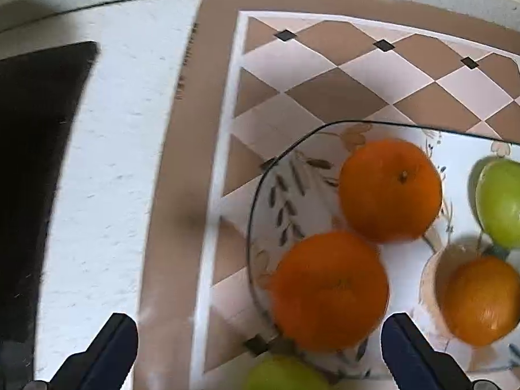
Please check if the bright orange seen at <329, 286>'s width goes beyond 1 in. Answer yes or no.
Yes

Which one is more in the foreground, the bright orange seen at <329, 286> or the plate?
The bright orange

Checking: how far is the green apple seen at <514, 203> from my camera right now, in inches?
6.7 in

